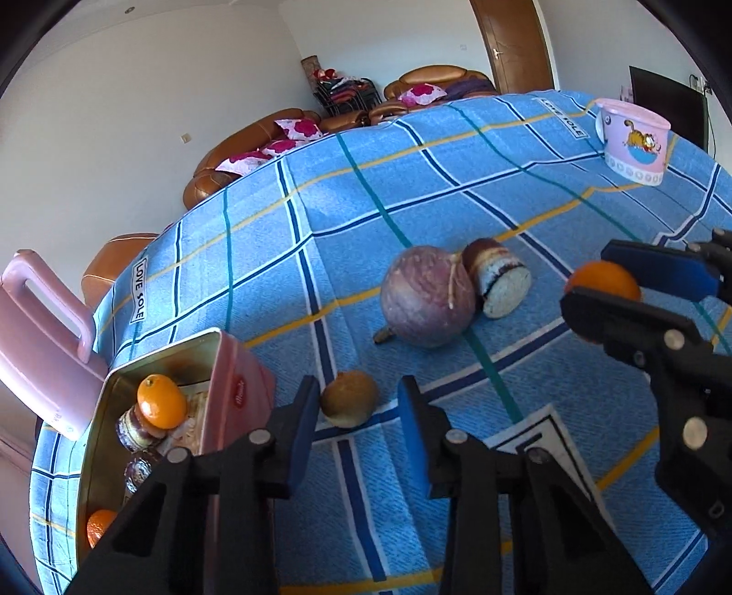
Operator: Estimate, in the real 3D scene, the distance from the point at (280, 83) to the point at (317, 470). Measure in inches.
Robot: 160.1
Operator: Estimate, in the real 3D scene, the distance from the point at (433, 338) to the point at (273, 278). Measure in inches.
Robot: 6.0
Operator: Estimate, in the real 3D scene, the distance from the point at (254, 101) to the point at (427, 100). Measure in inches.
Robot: 76.6
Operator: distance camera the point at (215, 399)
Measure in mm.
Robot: 105
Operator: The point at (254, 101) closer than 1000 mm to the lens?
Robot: no
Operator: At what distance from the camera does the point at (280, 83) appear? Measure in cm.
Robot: 261.2
